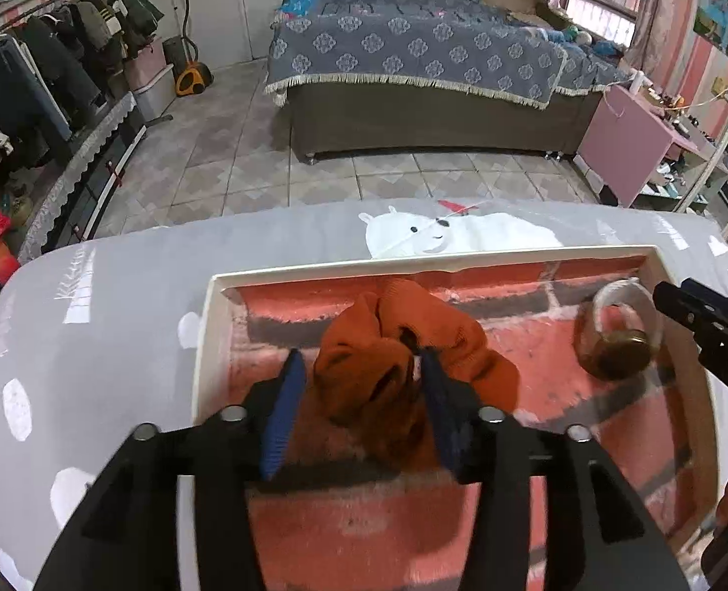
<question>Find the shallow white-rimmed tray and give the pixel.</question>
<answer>[204, 342]</answer>
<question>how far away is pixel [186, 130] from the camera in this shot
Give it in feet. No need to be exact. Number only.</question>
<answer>5</answer>
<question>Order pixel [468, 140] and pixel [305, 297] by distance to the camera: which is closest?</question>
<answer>pixel [305, 297]</answer>
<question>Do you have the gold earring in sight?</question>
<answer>No.</answer>
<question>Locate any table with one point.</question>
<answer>[111, 312]</answer>
